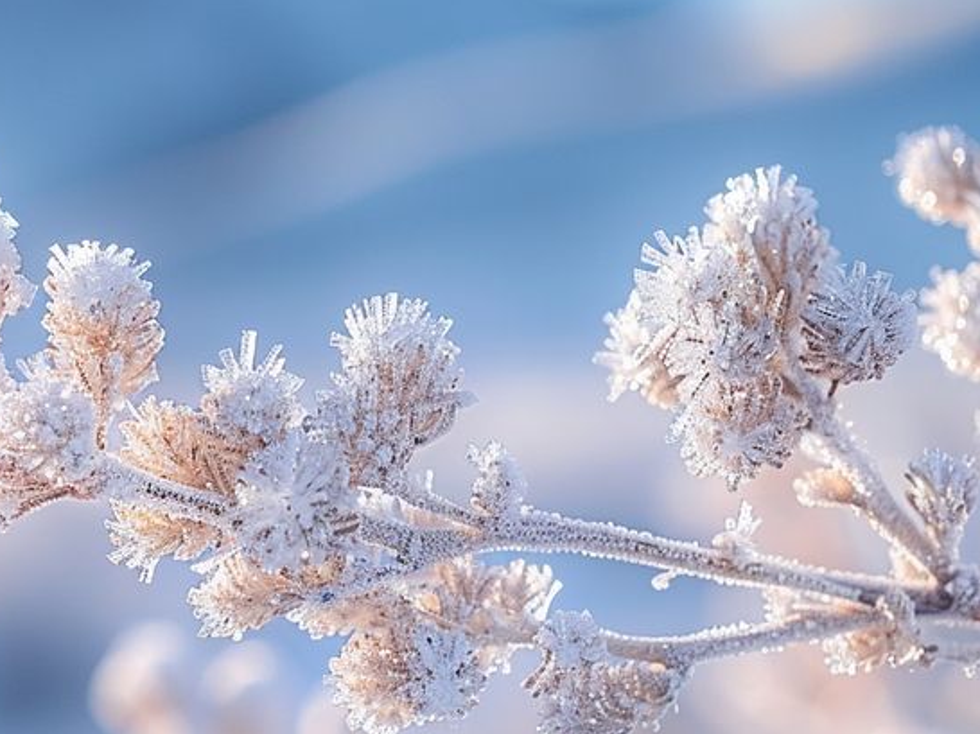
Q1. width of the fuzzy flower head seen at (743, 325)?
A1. That'd be about 1.3 cm.

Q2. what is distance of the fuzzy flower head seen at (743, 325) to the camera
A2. Approximately 9.4 cm.

